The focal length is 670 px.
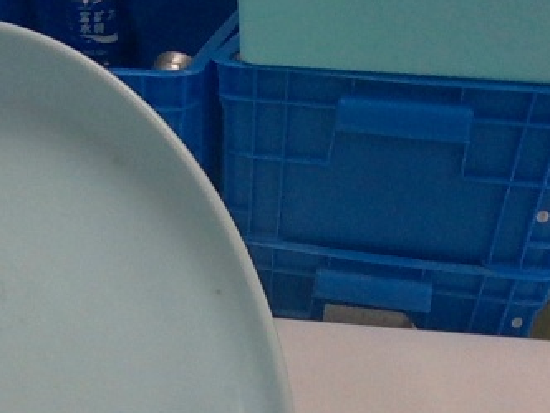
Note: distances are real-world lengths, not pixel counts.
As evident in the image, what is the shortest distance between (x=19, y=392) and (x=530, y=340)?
552mm

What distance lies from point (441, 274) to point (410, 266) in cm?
3.0

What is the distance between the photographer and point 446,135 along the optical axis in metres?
0.544

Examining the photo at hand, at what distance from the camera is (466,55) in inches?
20.79

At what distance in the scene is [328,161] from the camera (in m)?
0.578

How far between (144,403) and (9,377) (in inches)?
1.19

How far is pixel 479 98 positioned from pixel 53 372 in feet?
1.578

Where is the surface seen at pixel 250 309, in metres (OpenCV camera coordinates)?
(-0.004, 0.015, 0.094)

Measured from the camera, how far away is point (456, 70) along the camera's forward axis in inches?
21.03

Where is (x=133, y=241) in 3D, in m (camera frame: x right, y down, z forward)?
(-0.026, 0.006, 0.118)

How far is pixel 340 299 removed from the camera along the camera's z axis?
61.5 cm

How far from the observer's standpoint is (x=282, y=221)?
0.608 m

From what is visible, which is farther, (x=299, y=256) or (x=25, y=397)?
(x=299, y=256)

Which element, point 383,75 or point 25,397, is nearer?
point 25,397

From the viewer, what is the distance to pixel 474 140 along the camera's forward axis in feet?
1.828

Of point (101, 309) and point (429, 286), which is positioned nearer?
point (101, 309)

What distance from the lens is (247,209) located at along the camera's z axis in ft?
1.997
